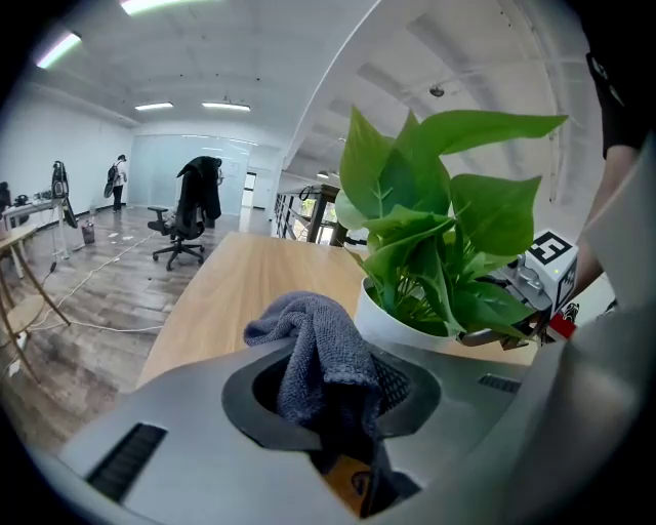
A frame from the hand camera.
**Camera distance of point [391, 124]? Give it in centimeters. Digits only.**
321.4

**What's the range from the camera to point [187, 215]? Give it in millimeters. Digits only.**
1208

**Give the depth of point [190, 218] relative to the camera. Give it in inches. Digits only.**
49.5

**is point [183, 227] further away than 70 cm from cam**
yes

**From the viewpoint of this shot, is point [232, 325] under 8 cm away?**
no

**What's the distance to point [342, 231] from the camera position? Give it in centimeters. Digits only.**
82.1

